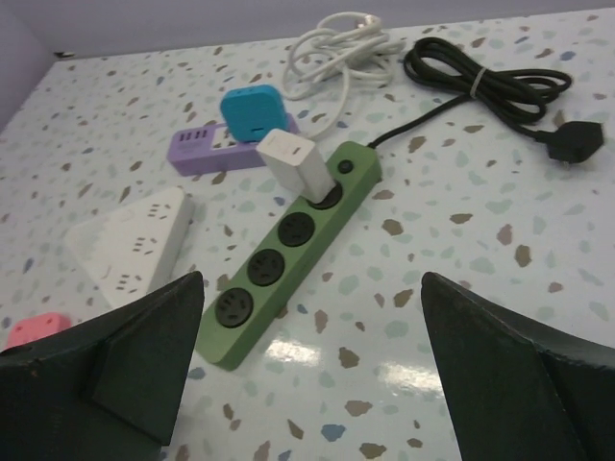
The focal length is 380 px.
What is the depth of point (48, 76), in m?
0.702
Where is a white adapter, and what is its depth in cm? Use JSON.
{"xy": [291, 156], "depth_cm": 31.8}
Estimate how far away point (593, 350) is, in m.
0.077
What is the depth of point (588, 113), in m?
0.359
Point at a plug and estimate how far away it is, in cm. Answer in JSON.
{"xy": [573, 143], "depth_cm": 31.0}
